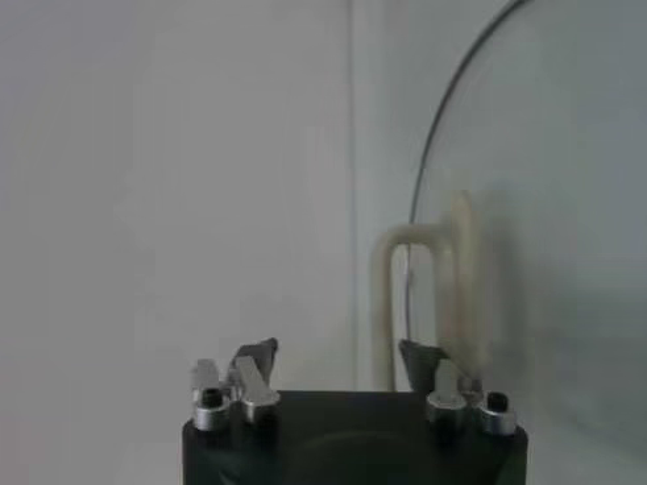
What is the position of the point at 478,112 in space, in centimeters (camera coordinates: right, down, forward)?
(8.7, -7.2, 24.1)

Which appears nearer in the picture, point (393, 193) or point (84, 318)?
point (393, 193)

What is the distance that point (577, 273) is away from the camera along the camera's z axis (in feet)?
0.553

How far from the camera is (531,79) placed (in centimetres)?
19.5

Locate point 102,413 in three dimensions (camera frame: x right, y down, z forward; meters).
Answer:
(-0.260, 0.200, 0.506)

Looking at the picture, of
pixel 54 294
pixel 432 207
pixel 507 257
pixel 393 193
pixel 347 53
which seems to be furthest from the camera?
pixel 347 53

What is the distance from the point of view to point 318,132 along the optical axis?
0.572 m

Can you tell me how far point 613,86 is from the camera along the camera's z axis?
0.150 metres

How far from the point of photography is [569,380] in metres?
0.174

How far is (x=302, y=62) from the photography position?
0.573m

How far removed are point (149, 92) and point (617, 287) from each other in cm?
54.6

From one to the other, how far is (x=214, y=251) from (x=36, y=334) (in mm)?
223

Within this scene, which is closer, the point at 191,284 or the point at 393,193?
the point at 393,193

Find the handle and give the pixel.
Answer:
(409, 306)

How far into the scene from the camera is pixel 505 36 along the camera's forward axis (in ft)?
0.700

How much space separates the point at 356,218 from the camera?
54.7 cm

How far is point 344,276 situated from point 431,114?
0.976 ft

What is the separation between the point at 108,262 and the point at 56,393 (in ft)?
0.526
